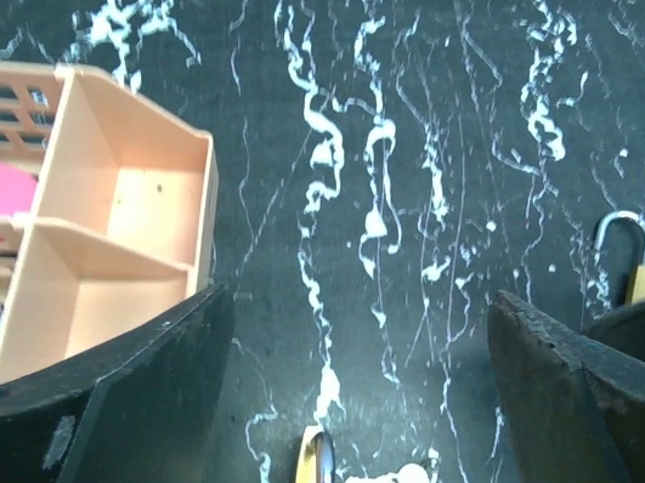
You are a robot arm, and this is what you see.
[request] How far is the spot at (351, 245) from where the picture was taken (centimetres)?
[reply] 33.4
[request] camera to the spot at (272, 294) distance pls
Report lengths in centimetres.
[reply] 31.6
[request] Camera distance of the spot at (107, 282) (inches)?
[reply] 11.1
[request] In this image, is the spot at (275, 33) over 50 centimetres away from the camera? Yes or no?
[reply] No.
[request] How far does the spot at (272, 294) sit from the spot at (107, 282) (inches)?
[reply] 3.5
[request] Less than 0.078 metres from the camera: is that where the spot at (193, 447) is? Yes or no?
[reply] No.
